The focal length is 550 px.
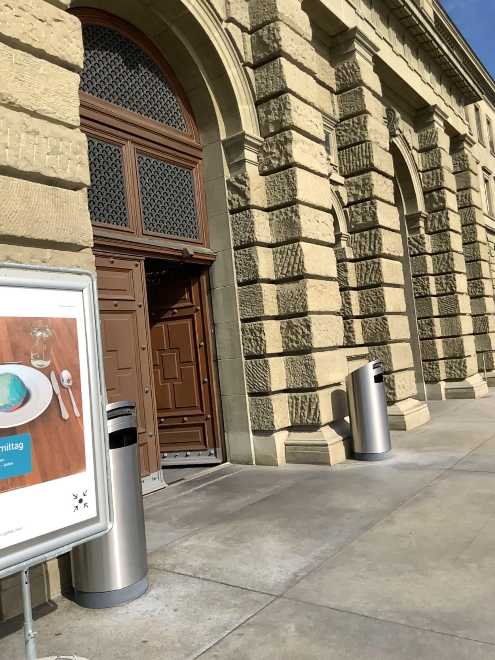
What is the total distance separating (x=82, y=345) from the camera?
114 inches

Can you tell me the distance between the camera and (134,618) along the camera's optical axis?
10.3 feet

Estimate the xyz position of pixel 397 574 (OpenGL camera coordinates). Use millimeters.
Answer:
(964, -1612, -3500)

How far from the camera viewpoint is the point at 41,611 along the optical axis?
3344 millimetres

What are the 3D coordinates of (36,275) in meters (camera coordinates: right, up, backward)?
(-1.06, 0.24, -2.76)

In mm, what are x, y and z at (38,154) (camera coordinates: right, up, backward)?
(-1579, 1278, -4160)

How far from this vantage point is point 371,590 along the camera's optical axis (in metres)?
3.35

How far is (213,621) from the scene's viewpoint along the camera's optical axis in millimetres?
3074

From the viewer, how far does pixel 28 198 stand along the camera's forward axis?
4.05 meters

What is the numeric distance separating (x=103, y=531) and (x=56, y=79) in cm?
350

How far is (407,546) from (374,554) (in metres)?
0.25

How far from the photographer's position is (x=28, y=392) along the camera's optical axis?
2600 millimetres

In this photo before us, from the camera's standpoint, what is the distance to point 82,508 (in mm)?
2803

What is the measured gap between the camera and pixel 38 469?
2633 millimetres
